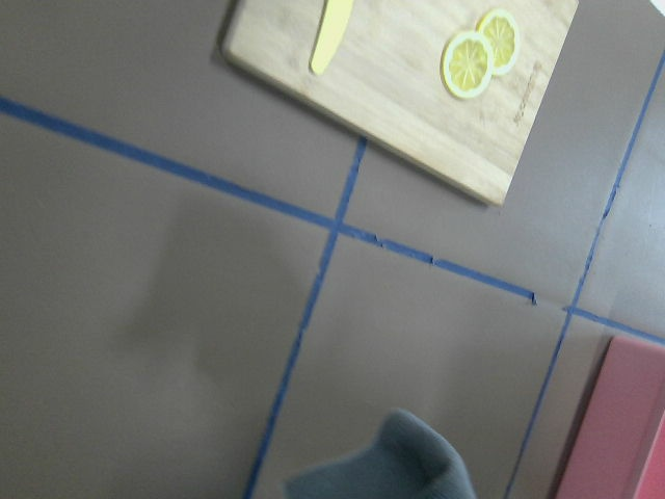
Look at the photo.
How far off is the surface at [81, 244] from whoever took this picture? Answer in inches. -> 13.8
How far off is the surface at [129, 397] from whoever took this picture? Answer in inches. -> 15.4
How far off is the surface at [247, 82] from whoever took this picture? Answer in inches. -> 15.2
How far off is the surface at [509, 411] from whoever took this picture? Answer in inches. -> 25.0
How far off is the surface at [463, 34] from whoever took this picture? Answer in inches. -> 17.9
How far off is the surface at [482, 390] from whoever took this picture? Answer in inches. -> 23.6
